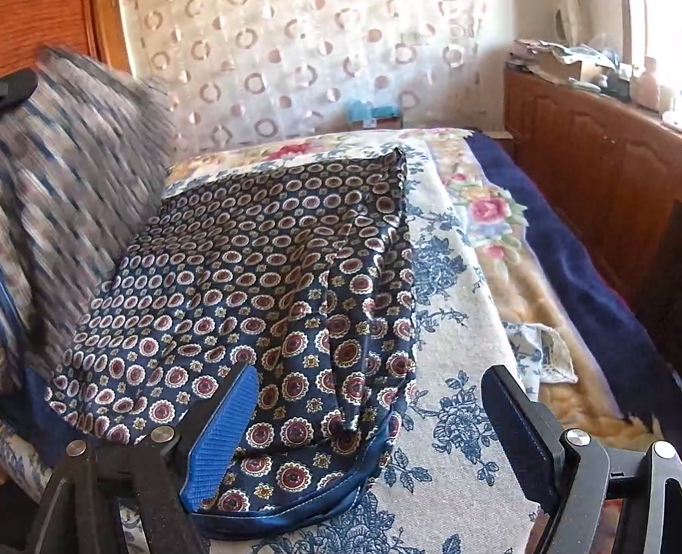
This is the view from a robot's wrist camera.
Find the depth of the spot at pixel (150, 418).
The range from the camera to the spot at pixel (150, 418) is 15.2 centimetres.

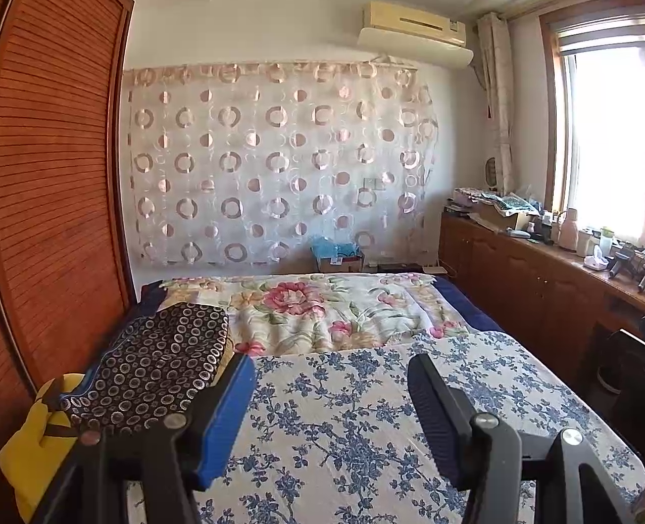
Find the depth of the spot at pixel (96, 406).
The range from the camera to the spot at pixel (96, 406) is 26.2 centimetres.

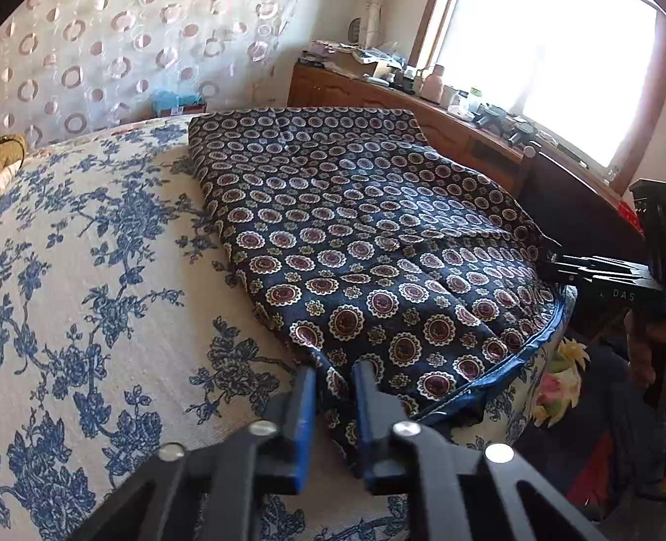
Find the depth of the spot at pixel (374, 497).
The range from the camera to the spot at pixel (374, 497) is 9.4 centimetres.

